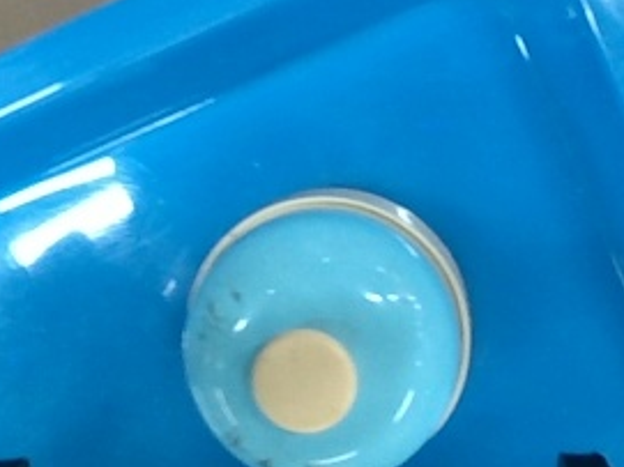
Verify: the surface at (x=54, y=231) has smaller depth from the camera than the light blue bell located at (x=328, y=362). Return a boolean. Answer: false
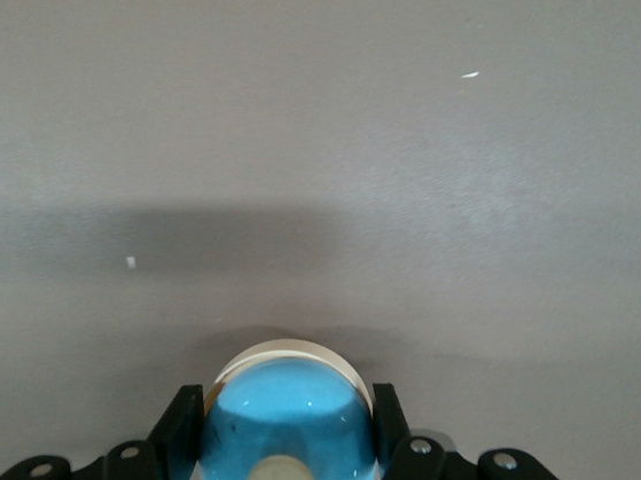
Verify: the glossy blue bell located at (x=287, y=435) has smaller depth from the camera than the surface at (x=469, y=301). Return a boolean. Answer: true
